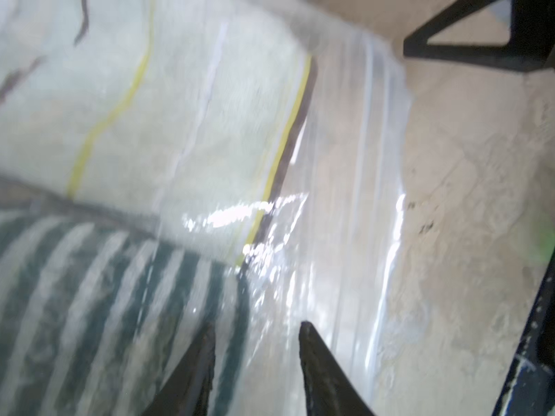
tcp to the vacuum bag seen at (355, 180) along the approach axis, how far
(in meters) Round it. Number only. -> 0.13
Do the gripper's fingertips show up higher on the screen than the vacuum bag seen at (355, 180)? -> no
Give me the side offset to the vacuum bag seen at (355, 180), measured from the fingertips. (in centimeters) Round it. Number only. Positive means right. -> +8
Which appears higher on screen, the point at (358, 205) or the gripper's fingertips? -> the point at (358, 205)
